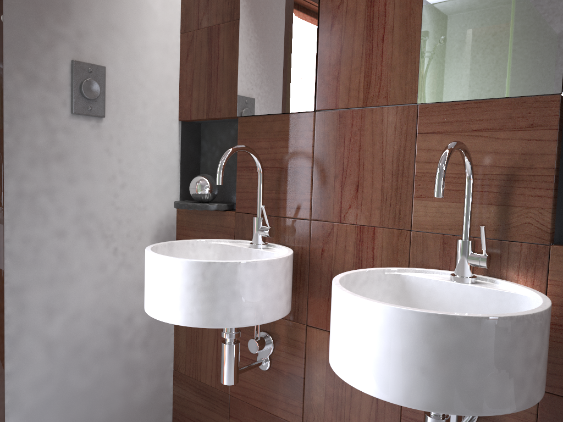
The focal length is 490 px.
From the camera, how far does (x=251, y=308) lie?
122cm

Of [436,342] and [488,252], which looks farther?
[488,252]

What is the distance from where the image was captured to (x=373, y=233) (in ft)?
4.29

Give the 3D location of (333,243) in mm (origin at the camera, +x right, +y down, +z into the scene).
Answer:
(148, 92, 1390)

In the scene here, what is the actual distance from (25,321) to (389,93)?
1229mm

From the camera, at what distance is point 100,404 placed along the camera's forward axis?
5.44 ft

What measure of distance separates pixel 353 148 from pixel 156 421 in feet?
4.20

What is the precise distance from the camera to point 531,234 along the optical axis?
106 centimetres

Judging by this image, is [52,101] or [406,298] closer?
[406,298]

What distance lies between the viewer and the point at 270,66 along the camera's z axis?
4.97 ft

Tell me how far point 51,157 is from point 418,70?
3.54ft

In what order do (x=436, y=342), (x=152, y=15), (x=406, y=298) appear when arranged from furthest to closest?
(x=152, y=15)
(x=406, y=298)
(x=436, y=342)

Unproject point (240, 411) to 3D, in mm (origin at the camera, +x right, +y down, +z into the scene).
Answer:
(-139, 682, 1656)

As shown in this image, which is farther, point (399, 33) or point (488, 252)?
point (399, 33)

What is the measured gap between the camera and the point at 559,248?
1026mm

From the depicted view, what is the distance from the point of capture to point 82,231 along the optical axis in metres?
1.56

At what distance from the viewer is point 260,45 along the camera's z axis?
1.54 metres

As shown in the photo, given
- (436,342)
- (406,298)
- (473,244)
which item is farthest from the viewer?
(406,298)

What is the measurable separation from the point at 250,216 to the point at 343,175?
0.38m

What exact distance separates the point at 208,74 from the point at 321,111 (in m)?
0.51

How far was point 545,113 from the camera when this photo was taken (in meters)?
1.03

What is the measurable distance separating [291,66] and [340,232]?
1.71 feet

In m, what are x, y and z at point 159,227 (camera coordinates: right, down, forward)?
(-0.45, 0.06, 1.79)
